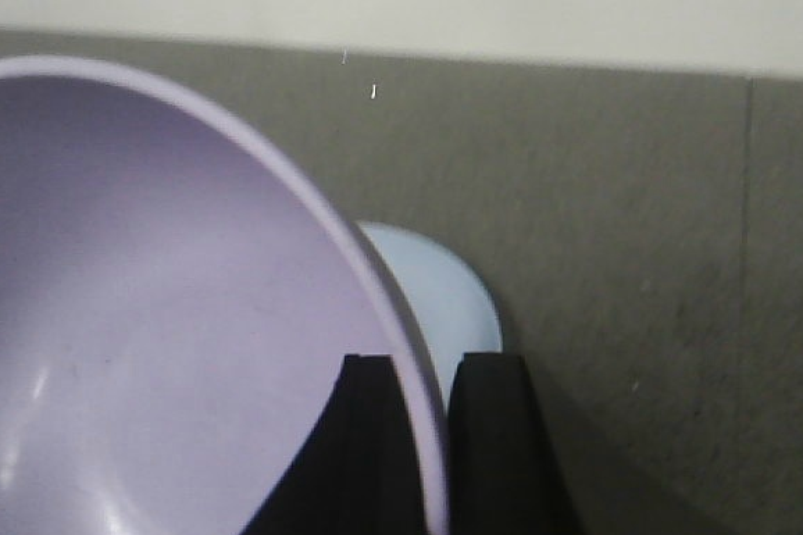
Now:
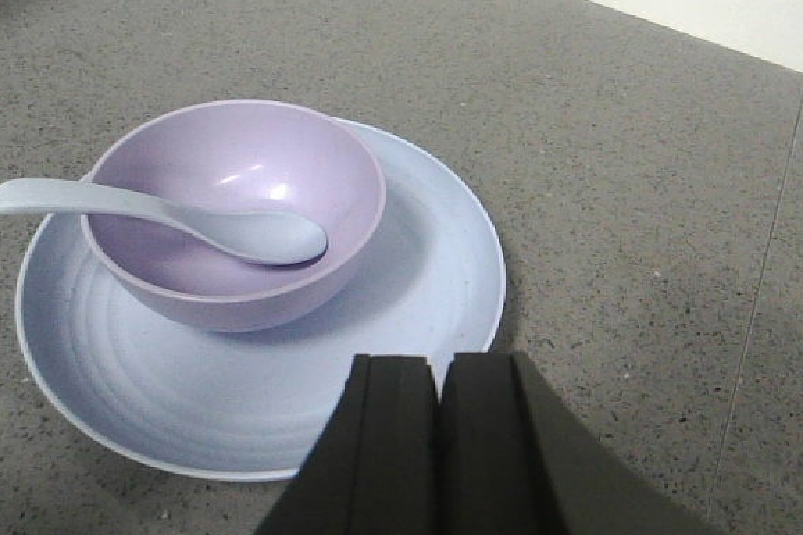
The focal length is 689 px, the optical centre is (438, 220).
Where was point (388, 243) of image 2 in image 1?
hidden
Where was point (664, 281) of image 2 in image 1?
[653, 292]
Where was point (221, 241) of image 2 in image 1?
hidden
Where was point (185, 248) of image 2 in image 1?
hidden
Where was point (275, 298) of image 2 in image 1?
hidden
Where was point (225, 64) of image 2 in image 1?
hidden
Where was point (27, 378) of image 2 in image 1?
hidden
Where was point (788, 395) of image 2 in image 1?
[791, 367]
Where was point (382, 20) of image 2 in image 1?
[353, 126]
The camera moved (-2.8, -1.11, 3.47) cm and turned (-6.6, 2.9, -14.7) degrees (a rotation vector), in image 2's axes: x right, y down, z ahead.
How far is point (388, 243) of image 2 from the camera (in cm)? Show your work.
In image 1: hidden, so can't triangulate
Estimated depth ~ 37.6 cm
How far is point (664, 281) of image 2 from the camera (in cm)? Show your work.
In image 1: (653, 292)
Lens distortion: small
Without the rotation = (653, 292) rotated by (6.6, -2.9, 14.7) degrees = (599, 259)
Disparity in x = 599 - 664 = -65 px
Pixels from centre = 599 - 438 = 161 px
Depth = (focal length * move right - pixels from centre * move ahead) / disparity = (689 * (-2.8) - 161 * 3.47) / (-65) = (-1929.2 - 558.67) / (-65) = -2487.87 / (-65) = 38.3 cm
